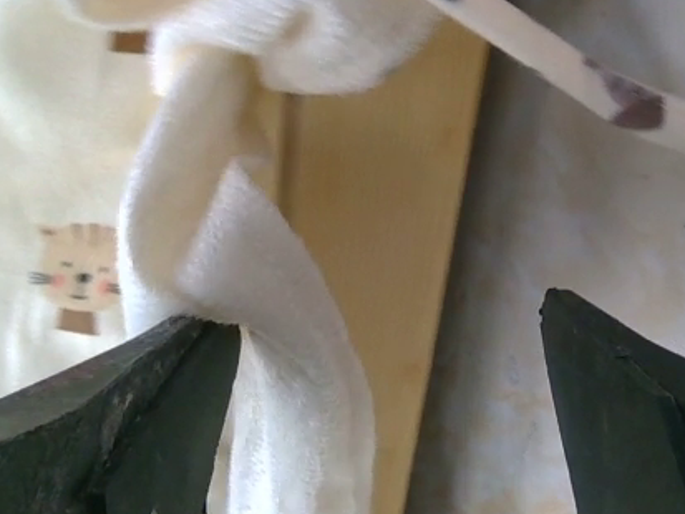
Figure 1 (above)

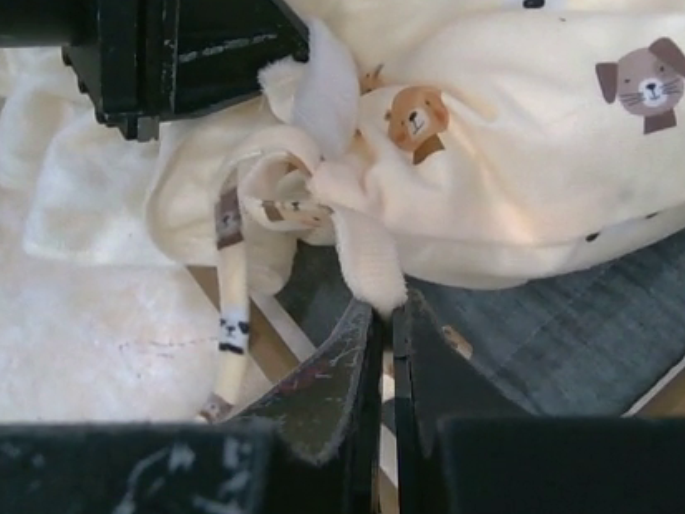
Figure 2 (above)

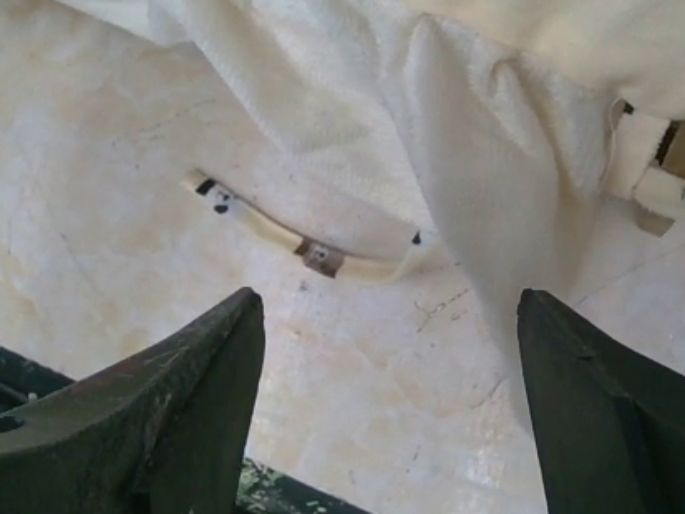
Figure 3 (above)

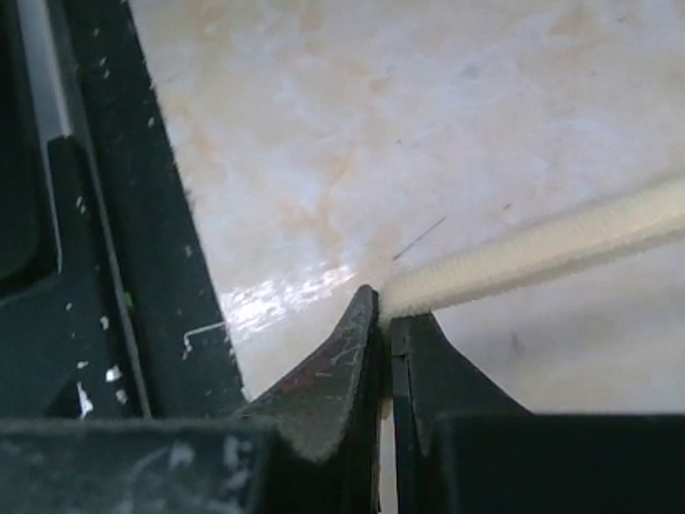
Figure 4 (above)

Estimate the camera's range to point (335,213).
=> 19.4 cm.
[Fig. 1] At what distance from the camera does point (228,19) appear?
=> 11.9 cm.
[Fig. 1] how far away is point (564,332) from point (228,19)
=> 8.9 cm.
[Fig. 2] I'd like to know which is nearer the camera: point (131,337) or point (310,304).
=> Point (310,304).
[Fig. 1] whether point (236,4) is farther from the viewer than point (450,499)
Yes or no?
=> No.
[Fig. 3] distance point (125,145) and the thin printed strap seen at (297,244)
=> 11.8 cm.
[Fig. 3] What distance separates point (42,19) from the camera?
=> 38.8 cm.
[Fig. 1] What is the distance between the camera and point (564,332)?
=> 12.9 cm.
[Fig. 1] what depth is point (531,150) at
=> 21.3 cm.
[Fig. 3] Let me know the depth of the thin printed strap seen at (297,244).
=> 31.0 cm.
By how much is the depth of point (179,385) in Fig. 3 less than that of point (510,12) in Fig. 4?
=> 12.7 cm.
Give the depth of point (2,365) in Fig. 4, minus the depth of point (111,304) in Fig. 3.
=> -17.5 cm.
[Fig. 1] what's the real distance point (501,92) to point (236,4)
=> 12.7 cm.
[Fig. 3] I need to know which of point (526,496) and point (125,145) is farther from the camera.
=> Point (125,145).
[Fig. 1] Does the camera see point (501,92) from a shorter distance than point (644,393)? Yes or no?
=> No.
